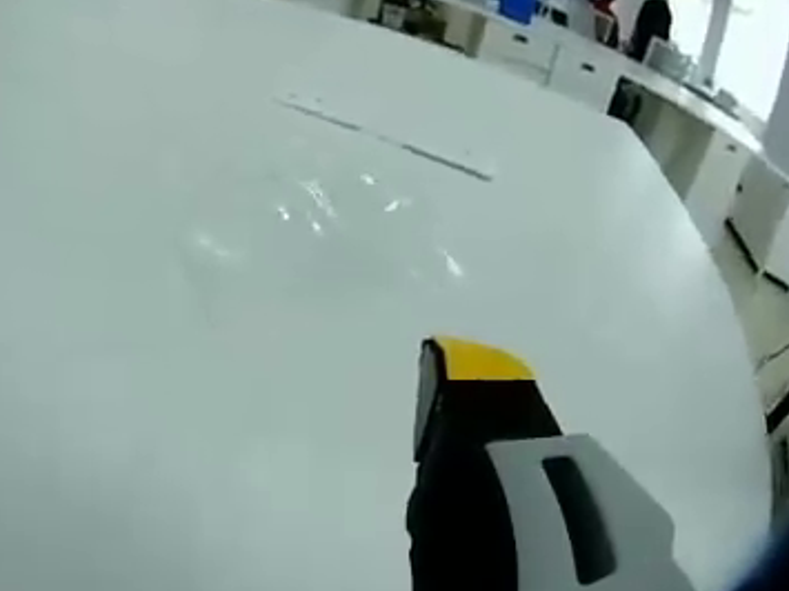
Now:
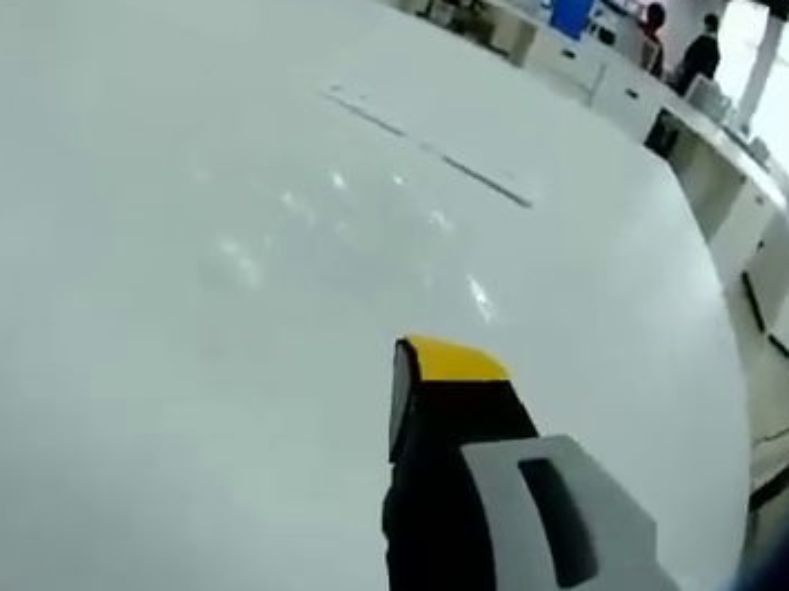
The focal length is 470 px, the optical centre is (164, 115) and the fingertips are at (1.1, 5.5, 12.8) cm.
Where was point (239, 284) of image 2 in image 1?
[223, 283]
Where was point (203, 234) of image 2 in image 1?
[183, 241]
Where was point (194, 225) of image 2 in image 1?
[173, 234]
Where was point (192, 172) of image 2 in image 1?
[165, 186]
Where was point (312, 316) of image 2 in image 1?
[298, 306]
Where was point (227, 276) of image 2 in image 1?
[211, 277]
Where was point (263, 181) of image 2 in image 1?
[234, 189]
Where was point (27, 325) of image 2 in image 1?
[22, 332]
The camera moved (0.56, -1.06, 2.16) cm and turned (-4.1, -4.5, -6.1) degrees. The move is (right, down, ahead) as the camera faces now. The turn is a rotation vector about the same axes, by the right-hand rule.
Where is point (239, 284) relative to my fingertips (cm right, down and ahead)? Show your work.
Match in image 1: (223, 283)
Lens distortion: small
Without the rotation = (223, 283) rotated by (4.1, 4.5, 6.1) degrees = (243, 255)
Parallax in y = 255 - 284 = -29 px
Pixels from centre = 255 - 115 = 140 px
Depth = (focal length × move down - pixels from centre × move ahead) / parallax = (470 × (-1.06) - 140 × 2.16) / (-29) = (-498.2 - 302.4) / (-29) = -800.6 / (-29) = 27.6 cm
Right of the camera ≈ 4.6 cm
Down from the camera ≈ 10.5 cm
Offset = (right, down, depth) - fingertips = (4.6, 10.5, 27.6) - (1.1, 5.5, 12.8) = (3.5, 5.0, 14.8) cm
Would the fingertips close on that exact spot? no
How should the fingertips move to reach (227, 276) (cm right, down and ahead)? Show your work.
Match in image 1: (211, 277)
Lens distortion: small
Without the rotation = (211, 277) rotated by (4.1, 4.5, 6.1) degrees = (232, 248)
Parallax in y = 248 - 276 = -28 px
Pixels from centre = 248 - 115 = 133 px
Depth = (focal length × move down - pixels from centre × move ahead) / parallax = (470 × (-1.06) - 133 × 2.16) / (-28) = (-498.2 - 287.28) / (-28) = -785.48 / (-28) = 28.1 cm
Right of the camera ≈ 4.0 cm
Down from the camera ≈ 10.1 cm
Offset = (right, down, depth) - fingertips = (4.0, 10.1, 28.1) - (1.1, 5.5, 12.8) = (2.9, 4.6, 15.3) cm
Would the fingertips close on that exact spot? no
